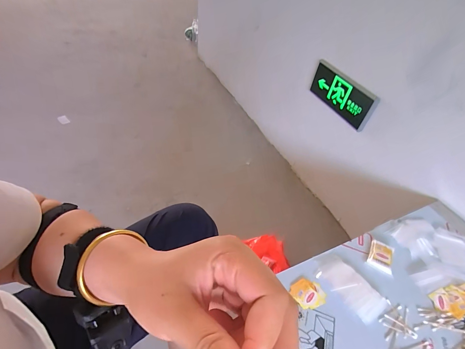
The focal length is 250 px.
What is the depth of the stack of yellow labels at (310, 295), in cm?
57.1
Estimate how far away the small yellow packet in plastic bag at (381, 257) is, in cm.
65.0
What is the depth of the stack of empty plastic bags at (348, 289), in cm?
58.8
